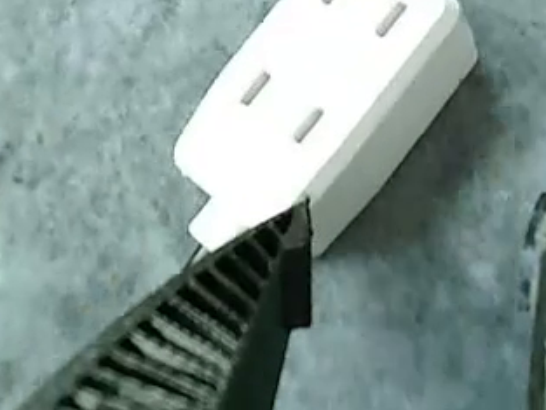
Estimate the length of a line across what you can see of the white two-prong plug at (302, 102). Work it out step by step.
Actual size ≈ 3.3 cm
Endpoints: (239, 53), (391, 170)
Apparent size = √((391 - 239)² + (170 - 53)²) = 192 px
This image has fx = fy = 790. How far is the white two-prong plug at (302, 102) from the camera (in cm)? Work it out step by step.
Distance from the camera = focal length × actual size / apparent size = 790 × 3.3 / 192 = 13.6 cm
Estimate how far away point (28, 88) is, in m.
0.163
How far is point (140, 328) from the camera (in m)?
0.096
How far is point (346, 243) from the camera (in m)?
0.134
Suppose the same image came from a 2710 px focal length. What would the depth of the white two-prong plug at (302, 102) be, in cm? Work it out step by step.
Distance from the camera = focal length × actual size / apparent size = 2710 × 3.3 / 192 = 46.6 cm
